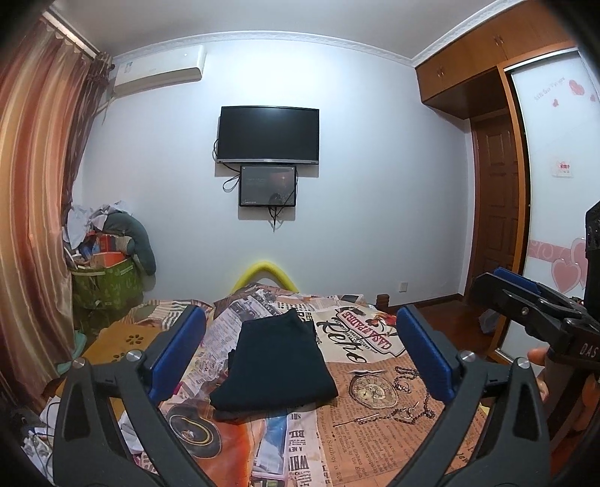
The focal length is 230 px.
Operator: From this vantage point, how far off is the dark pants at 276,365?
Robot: 0.45 m
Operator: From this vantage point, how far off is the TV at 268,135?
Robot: 1.50 m
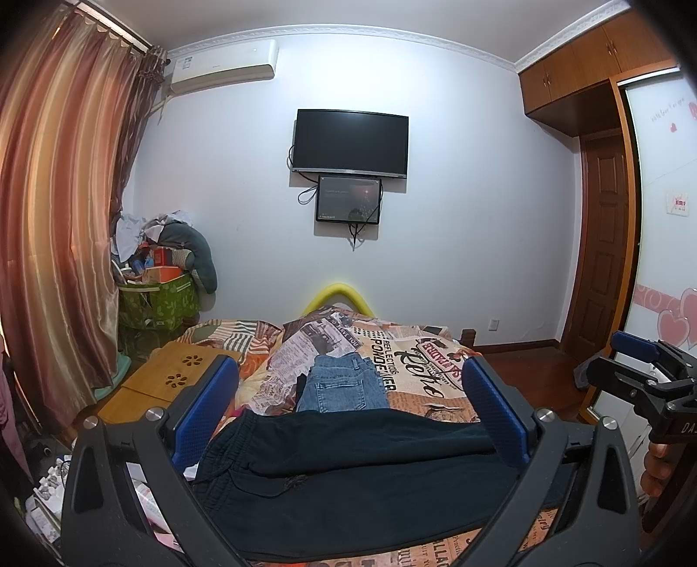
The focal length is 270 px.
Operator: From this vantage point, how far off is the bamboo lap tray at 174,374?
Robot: 0.70 m
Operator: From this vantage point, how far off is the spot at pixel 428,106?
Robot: 1.55 m
